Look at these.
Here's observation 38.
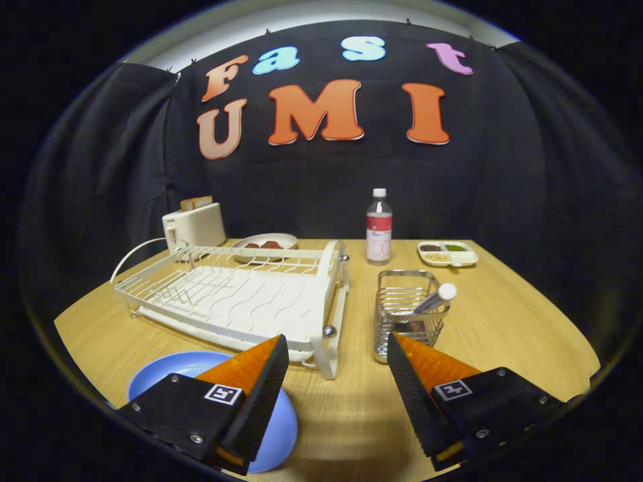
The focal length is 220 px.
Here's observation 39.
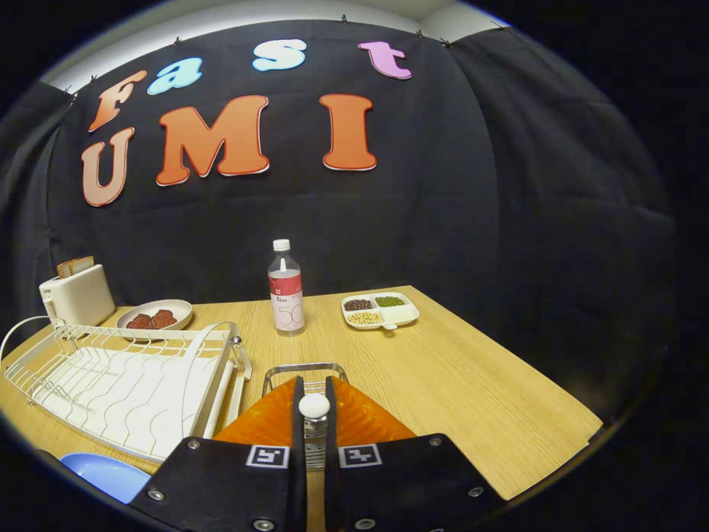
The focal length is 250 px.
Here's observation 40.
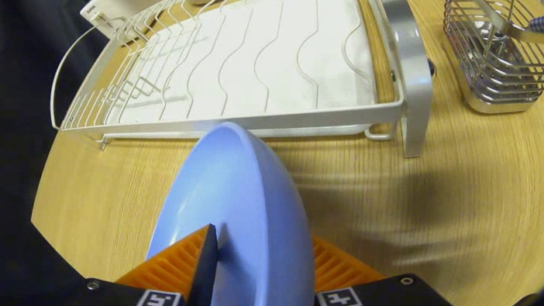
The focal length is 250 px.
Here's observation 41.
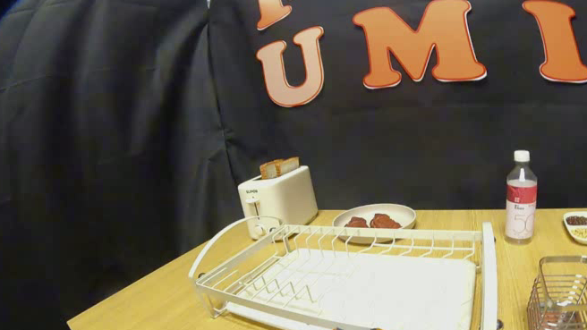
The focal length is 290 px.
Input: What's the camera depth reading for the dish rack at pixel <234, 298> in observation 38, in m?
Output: Somewhere near 0.379 meters.
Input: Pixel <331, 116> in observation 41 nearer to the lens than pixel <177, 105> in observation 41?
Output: yes
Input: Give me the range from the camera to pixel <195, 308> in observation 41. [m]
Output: It's about 0.432 meters away.
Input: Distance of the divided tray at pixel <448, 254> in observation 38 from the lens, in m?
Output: It's about 0.494 meters away.
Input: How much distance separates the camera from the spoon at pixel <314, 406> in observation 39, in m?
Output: Estimated at 0.098 meters.
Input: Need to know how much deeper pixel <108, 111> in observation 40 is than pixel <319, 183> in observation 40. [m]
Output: Looks like 0.164 meters.
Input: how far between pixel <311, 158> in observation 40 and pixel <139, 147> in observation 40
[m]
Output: approx 0.225 meters
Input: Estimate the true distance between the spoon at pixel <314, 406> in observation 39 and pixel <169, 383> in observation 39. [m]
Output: 0.306 meters or so.
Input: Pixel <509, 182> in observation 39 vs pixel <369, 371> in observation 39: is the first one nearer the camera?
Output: no
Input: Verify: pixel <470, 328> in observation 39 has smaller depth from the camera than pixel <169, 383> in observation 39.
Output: no
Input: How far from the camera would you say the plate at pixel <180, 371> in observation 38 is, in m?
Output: That's 0.184 meters.
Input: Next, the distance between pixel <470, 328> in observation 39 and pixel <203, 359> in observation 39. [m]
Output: Around 0.494 meters, point to point.
